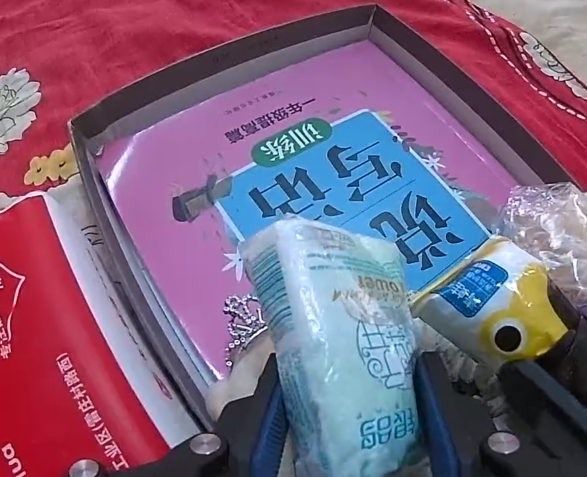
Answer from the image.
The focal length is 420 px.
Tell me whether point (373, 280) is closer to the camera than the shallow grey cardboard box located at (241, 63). Yes
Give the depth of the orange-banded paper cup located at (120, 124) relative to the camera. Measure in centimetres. Orange-banded paper cup not visible
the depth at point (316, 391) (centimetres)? 9.4 cm
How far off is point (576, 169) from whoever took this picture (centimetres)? 23.1 cm
